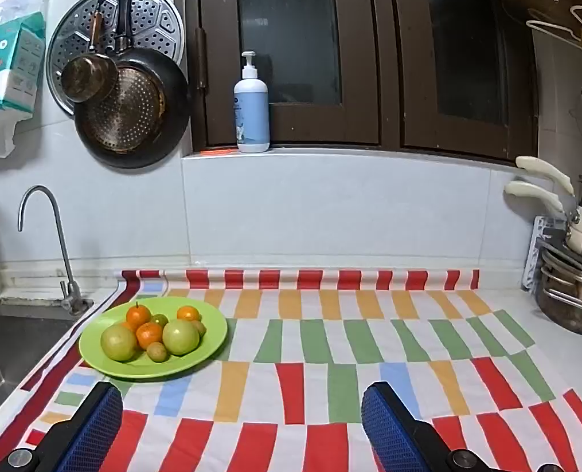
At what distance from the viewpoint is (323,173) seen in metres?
0.622

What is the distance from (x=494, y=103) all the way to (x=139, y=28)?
72.3 cm

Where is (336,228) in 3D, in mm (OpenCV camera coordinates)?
(85, -15, 651)

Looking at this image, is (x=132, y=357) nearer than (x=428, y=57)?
Yes

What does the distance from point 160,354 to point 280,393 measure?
0.166 meters

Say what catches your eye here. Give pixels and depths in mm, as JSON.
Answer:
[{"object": "green plate", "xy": [100, 351], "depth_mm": 414}]

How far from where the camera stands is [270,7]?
601 millimetres

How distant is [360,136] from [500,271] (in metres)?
0.404

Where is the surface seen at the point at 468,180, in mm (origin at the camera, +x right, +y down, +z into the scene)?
(346, -117, 624)

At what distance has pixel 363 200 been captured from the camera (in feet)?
2.087

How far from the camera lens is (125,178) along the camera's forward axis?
614 millimetres

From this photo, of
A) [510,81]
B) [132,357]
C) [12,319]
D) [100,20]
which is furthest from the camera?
[510,81]

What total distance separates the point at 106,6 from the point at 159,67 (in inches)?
7.96

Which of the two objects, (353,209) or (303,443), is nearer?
(303,443)

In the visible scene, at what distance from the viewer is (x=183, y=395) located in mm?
367

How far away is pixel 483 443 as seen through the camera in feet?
0.956

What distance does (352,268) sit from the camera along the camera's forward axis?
25.71 inches

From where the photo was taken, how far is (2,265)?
65.5 cm
